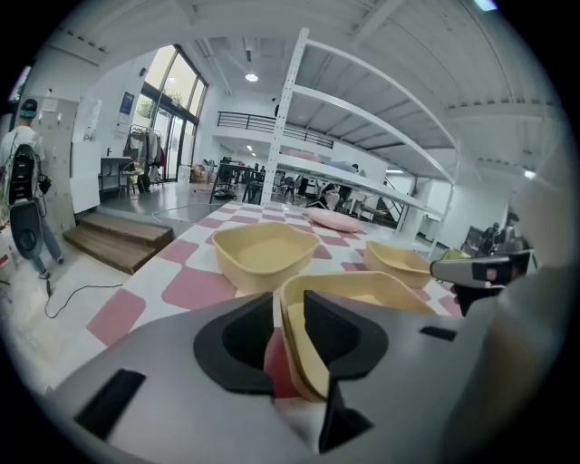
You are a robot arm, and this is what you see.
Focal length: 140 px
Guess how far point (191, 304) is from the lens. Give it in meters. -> 0.12m.
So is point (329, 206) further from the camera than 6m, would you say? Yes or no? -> No.
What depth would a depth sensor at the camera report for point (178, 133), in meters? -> 3.25m.
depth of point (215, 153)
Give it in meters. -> 4.99m.
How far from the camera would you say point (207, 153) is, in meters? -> 4.74m.
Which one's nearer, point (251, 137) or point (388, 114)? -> Point (388, 114).
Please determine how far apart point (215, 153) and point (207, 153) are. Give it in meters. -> 0.34m.
